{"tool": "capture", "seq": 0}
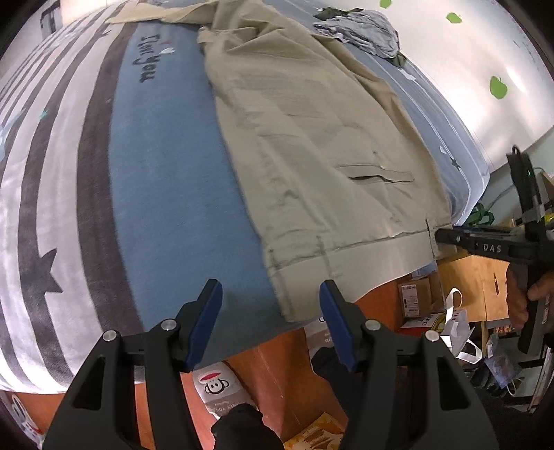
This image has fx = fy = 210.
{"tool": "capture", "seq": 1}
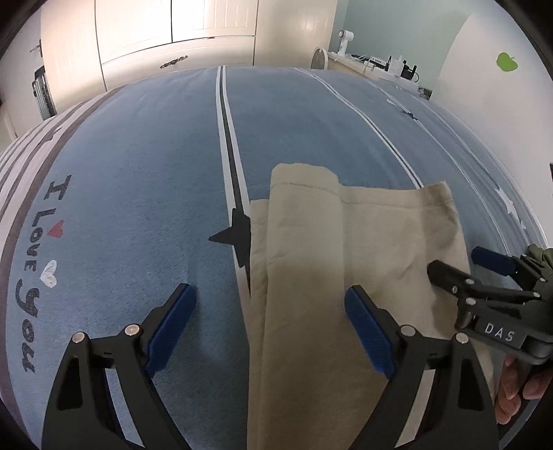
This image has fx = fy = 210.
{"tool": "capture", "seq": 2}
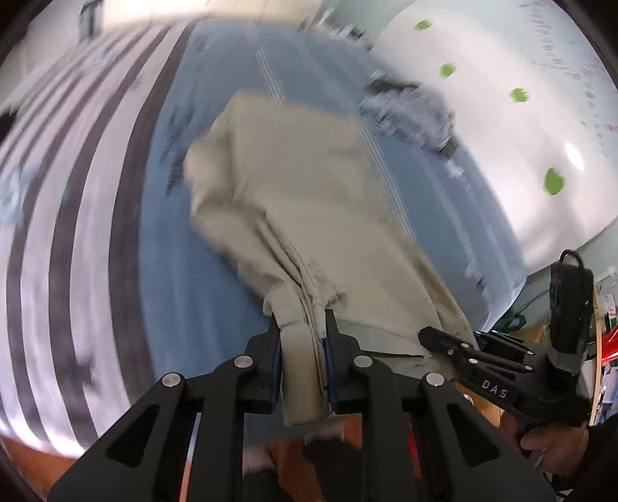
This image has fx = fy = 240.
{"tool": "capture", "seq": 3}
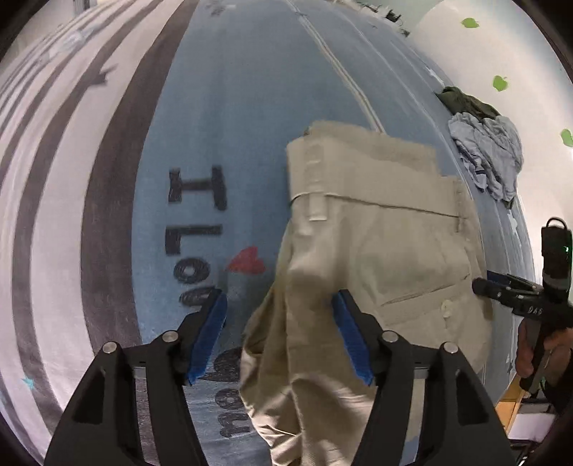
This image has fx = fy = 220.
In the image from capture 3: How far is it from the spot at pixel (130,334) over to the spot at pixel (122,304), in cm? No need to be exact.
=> The distance is about 2 centimeters.
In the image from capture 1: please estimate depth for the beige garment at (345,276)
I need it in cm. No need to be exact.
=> Close to 11 centimeters.
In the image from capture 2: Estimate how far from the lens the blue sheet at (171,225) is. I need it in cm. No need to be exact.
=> I'd say 23 centimeters.
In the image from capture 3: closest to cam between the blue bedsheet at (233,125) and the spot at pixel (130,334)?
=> Should be the spot at pixel (130,334).
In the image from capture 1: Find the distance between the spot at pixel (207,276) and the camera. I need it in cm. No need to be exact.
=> 11 centimeters or so.
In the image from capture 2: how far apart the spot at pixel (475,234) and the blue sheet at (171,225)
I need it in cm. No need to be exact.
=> The distance is about 61 centimeters.
